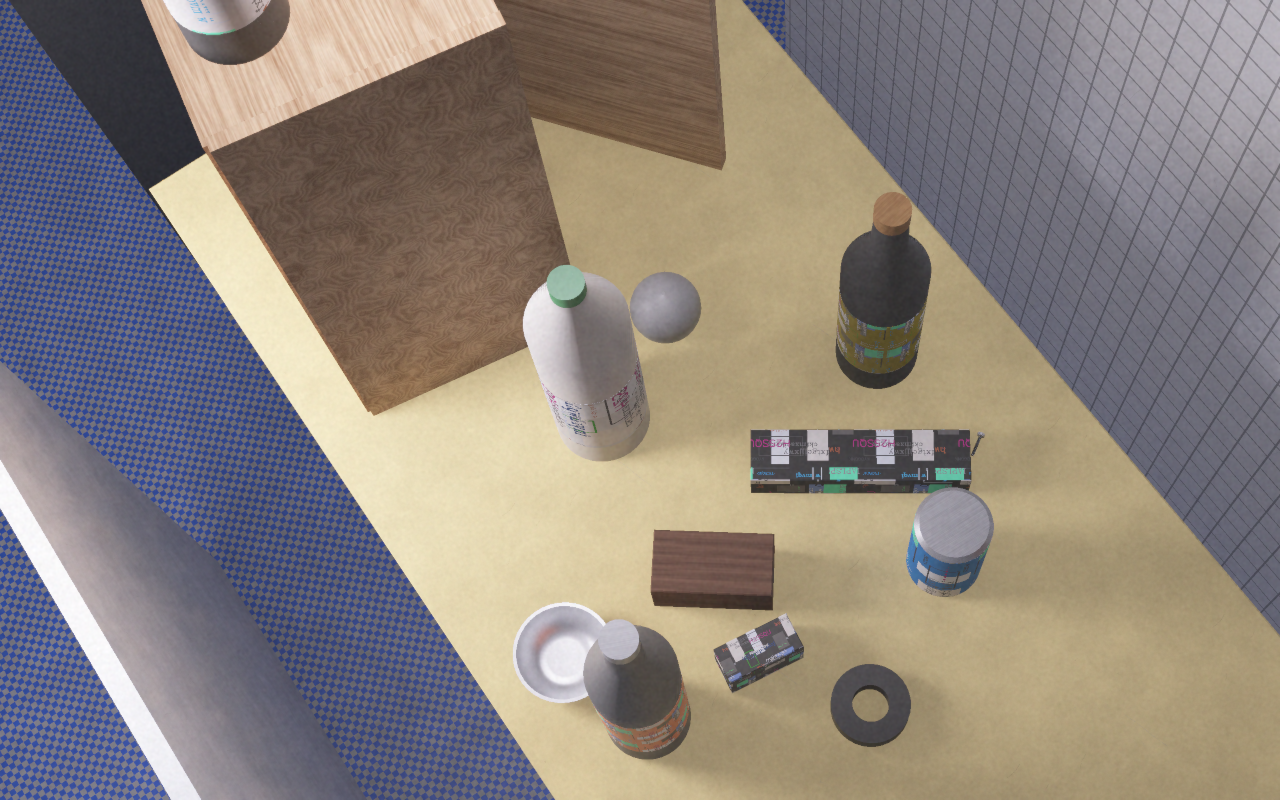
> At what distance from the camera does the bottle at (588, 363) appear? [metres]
The camera is 1.51 meters from the bottle at (588, 363).
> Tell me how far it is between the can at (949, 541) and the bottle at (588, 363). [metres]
Roughly 0.34 meters in a straight line.
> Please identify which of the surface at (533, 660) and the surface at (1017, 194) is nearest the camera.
The surface at (533, 660) is nearer the lens.
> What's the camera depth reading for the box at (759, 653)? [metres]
I'd say 1.61 meters.
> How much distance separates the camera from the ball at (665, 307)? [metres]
It's roughly 1.71 meters from the lens.
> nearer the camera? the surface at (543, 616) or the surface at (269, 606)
It looks like the surface at (543, 616) is nearer.
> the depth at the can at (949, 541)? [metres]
The depth is 1.55 meters.
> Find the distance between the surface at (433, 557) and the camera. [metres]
1.71 meters from the camera.
